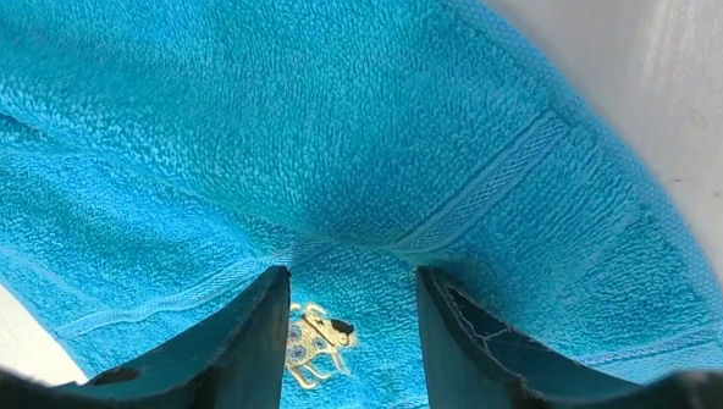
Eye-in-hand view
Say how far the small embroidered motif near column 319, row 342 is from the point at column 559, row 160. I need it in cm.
9.2 cm
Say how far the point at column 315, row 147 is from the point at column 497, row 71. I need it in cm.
4.7 cm
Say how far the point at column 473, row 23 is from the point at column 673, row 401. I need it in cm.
9.1 cm
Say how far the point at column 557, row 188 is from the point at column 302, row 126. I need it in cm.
6.3 cm
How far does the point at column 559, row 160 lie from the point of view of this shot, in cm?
12.0 cm
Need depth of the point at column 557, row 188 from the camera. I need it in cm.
12.3 cm
